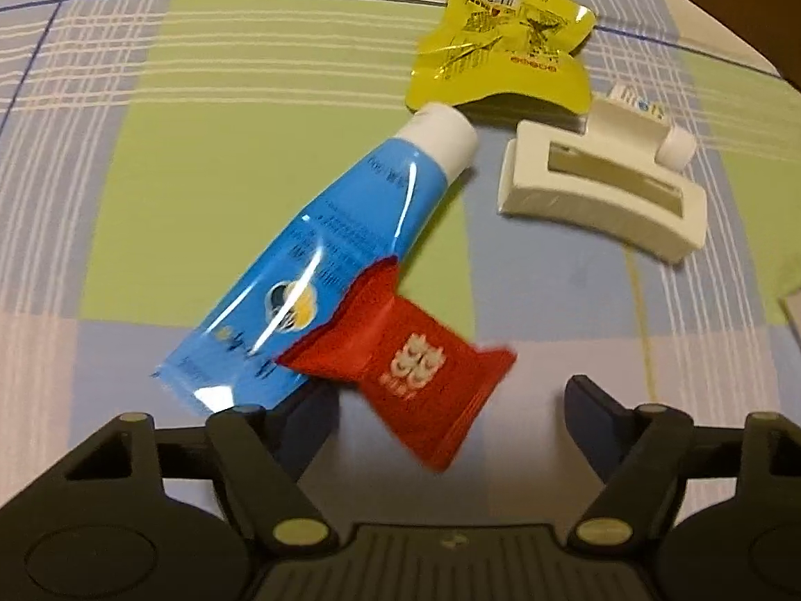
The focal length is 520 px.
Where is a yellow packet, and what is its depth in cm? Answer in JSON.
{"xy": [501, 46], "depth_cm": 22.0}
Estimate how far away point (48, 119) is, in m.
0.176
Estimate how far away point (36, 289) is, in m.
0.150
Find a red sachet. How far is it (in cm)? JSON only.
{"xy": [411, 366], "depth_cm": 14.8}
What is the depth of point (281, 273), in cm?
16.6
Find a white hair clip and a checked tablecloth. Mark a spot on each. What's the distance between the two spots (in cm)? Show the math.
White hair clip: at (599, 193), depth ≈ 18.8 cm
Checked tablecloth: at (203, 46), depth ≈ 20.6 cm
Difference in the image plane ≈ 18.6 cm
Depth difference = 20.6 - 18.8 = 1.8 cm
Distance = √(difference in the image plane² + depth difference²) = √(18.6² + 1.8²) = 18.7 cm
